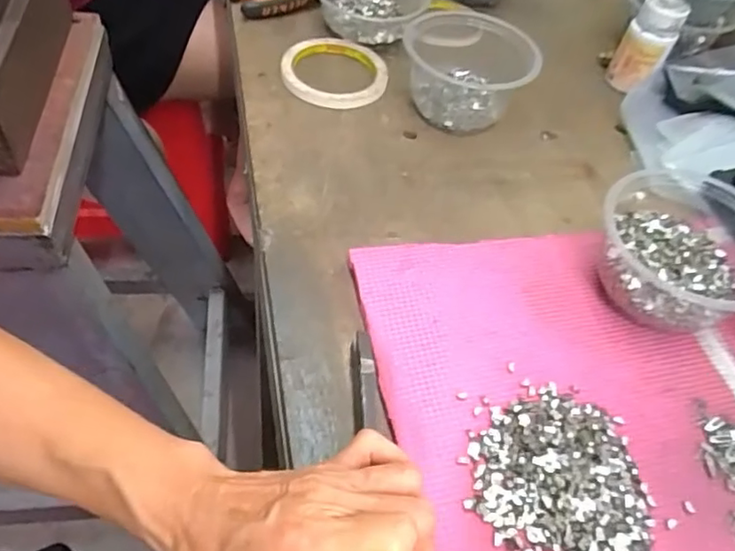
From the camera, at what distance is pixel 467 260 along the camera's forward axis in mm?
426

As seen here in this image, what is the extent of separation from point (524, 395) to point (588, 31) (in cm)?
43.7

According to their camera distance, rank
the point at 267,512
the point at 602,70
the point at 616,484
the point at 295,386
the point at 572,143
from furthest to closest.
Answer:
the point at 602,70, the point at 572,143, the point at 295,386, the point at 616,484, the point at 267,512

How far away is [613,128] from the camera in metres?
0.568

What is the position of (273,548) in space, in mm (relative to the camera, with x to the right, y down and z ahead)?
(-40, 116, 252)

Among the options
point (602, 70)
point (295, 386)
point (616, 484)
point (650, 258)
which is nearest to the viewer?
point (616, 484)

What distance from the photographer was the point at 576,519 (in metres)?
0.316

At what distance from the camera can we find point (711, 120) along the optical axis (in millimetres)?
571

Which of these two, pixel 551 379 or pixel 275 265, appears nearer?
pixel 551 379

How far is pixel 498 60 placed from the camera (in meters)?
0.592

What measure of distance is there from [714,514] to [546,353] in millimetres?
123

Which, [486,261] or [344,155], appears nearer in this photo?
[486,261]

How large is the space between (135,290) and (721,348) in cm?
93.5

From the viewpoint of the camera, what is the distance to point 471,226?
0.448 meters

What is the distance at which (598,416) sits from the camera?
1.158 ft

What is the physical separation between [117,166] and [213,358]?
0.370 meters

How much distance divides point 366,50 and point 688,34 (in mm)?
319

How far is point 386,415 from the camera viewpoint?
348mm

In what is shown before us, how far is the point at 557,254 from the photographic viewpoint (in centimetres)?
44.1

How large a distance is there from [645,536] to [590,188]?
284 millimetres

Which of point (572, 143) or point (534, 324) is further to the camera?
point (572, 143)

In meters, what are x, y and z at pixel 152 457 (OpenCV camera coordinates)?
(-0.108, 0.092, 0.299)

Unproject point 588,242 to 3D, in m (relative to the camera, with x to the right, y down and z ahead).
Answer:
(0.165, -0.025, 0.452)
